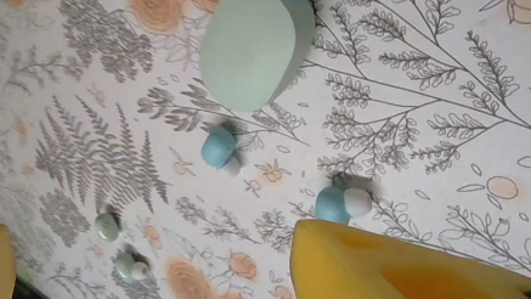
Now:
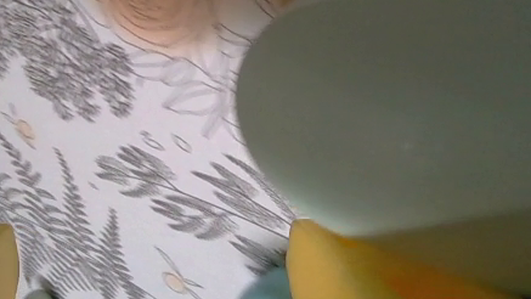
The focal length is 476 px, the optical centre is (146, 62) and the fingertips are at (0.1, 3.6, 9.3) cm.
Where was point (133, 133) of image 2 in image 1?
[153, 79]
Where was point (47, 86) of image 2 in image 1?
[112, 65]
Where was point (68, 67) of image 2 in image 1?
[122, 52]
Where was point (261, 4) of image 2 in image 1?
[196, 4]
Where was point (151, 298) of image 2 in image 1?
[169, 186]
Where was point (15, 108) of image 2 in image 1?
[95, 84]
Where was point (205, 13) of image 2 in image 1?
[178, 12]
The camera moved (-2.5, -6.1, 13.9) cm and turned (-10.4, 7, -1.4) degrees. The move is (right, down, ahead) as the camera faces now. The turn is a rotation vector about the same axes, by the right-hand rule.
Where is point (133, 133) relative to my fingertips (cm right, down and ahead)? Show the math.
Match in image 1: (153, 79)
Lens distortion: small
With the camera's turn undone = (153, 79) rotated by (10.4, -7, 1.4) degrees = (95, -9)
Disparity in y = -9 − 133 = -142 px
Pixels from centre = -9 − 62 = -71 px
Depth = (focal length × move down − pixels from centre × move ahead) / disparity = (476 × (-6.1) − (-71) × 13.9) / (-142) = (-2903.6 − (-986.9)) / (-142) = -1916.7 / (-142) = 13.5 cm
Right of the camera = (x − centre x) × depth / focal length = (133 − 146) × 13.5 / 476 = -0.4 cm
Down from the camera = (y − centre y) × depth / focal length = (133 − 62) × 13.5 / 476 = 2.0 cm
From the fingertips = (right, down, depth) − fingertips = (-0.4, 2.0, 13.5) − (0.1, 3.6, 9.3) = (-0.5, -1.6, 4.2) cm
Would the fingertips close on that exact spot? no
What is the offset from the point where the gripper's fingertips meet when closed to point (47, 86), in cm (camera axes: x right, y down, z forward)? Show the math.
Match in image 1: (112, 65)
Lens distortion: small
With the camera's turn undone = (112, 65) rotated by (10.4, -7, 1.4) degrees = (53, -25)
Disparity in y = -25 − 86 = -111 px
Pixels from centre = -25 − 62 = -87 px
Depth = (focal length × move down − pixels from centre × move ahead) / disparity = (476 × (-6.1) − (-87) × 13.9) / (-111) = (-2903.6 − (-1209.3)) / (-111) = -1694.3 / (-111) = 15.3 cm
Right of the camera = (x − centre x) × depth / focal length = (47 − 146) × 15.3 / 476 = -3.2 cm
Down from the camera = (y − centre y) × depth / focal length = (86 − 62) × 15.3 / 476 = 0.8 cm
From the fingertips = (right, down, depth) − fingertips = (-3.2, 0.8, 15.3) − (0.1, 3.6, 9.3) = (-3.3, -2.8, 6.0) cm
Would the fingertips close on that exact spot? no
